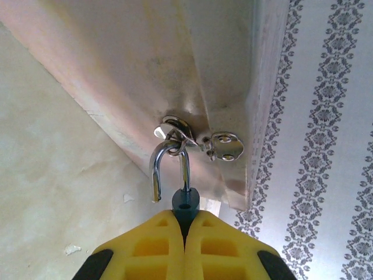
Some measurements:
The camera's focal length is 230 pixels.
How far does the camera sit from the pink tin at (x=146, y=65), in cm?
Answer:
6.9 cm
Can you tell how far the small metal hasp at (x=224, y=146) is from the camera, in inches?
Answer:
3.6 in
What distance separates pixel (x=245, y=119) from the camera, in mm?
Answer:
72 mm
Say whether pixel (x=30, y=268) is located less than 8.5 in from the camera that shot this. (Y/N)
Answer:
Y
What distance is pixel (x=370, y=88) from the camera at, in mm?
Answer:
537 mm
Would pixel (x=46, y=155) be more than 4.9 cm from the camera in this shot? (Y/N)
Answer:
Y
